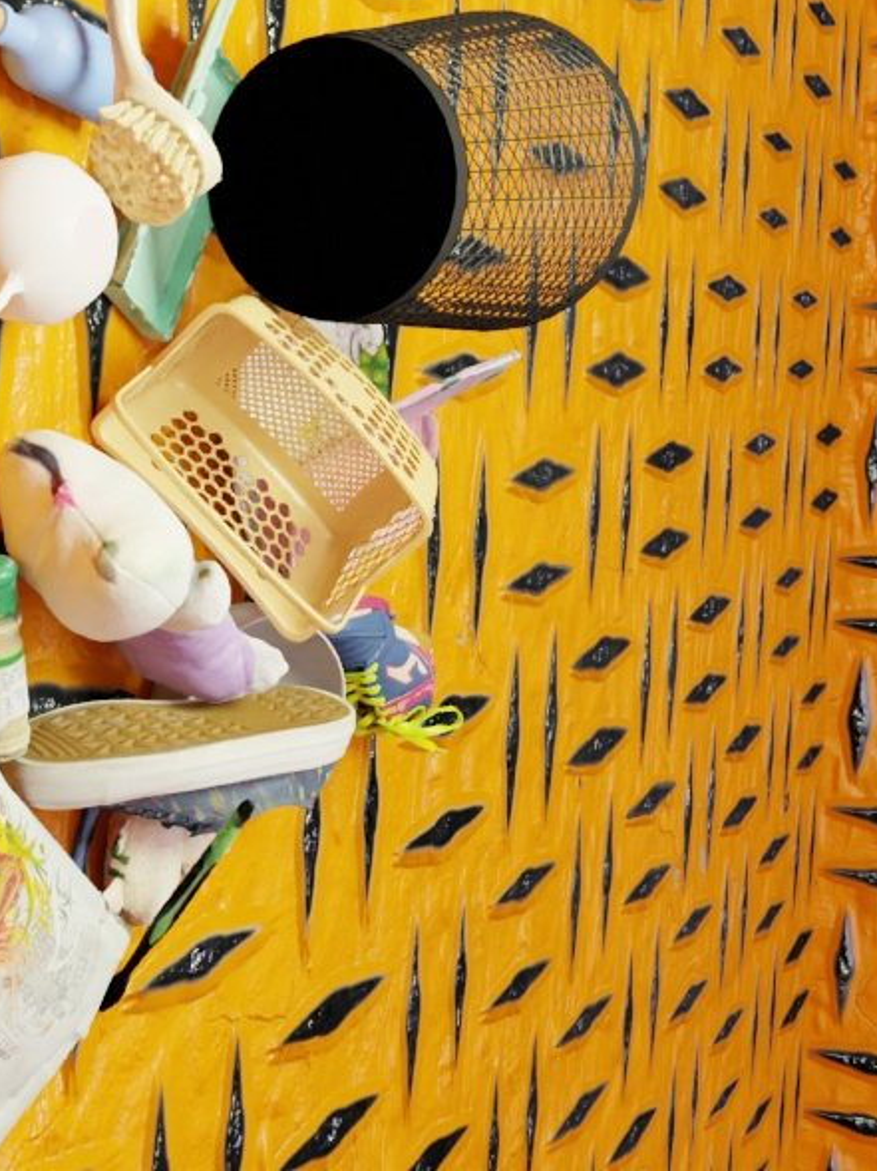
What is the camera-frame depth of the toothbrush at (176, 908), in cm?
109.7
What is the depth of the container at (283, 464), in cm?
107.2
